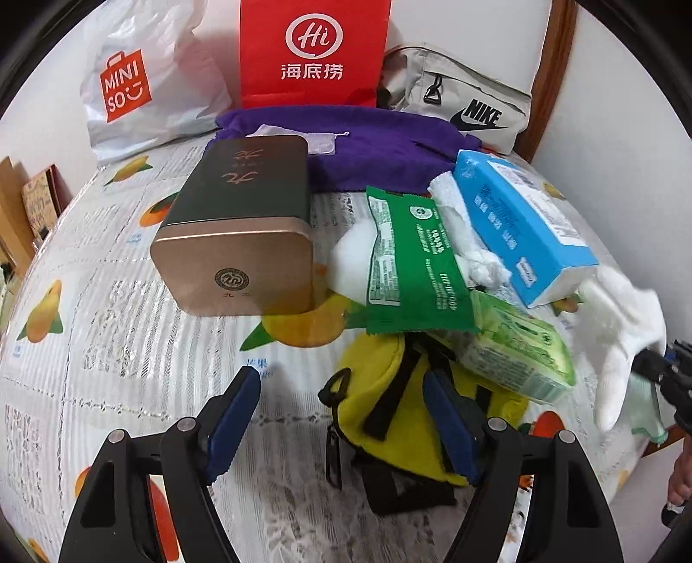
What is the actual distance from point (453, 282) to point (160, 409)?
171 millimetres

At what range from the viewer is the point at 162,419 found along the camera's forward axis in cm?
10.5

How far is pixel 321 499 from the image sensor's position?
97 mm

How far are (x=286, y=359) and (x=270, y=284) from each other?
0.040m

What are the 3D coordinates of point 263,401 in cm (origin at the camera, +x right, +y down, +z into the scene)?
(-3.9, 5.0, 12.2)

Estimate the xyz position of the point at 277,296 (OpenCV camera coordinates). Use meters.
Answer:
(-0.035, -0.002, 0.140)

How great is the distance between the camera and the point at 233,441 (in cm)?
7.7

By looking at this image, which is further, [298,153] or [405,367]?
[298,153]

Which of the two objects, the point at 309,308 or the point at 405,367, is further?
the point at 309,308

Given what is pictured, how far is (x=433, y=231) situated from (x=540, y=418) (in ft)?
0.484

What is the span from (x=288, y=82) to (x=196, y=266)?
14.94 inches

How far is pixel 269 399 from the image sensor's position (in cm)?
12.3

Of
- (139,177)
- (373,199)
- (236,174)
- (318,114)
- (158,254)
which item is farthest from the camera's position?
(318,114)

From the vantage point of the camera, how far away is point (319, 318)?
0.156 meters

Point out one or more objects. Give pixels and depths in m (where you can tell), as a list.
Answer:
- bed (108, 303)
- yellow pouch (389, 390): 0.116 m

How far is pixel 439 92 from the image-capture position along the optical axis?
0.336m

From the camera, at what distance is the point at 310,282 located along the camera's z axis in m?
0.135

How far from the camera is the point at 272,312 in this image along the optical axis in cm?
15.1
